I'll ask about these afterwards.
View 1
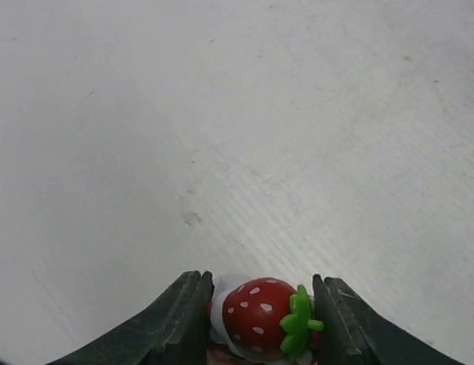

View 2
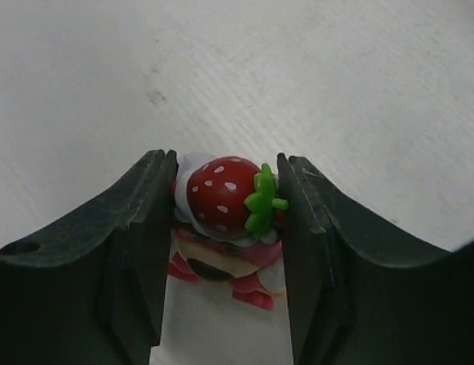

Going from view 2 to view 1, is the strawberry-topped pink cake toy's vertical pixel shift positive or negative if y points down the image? positive
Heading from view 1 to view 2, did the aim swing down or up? down
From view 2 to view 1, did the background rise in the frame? no
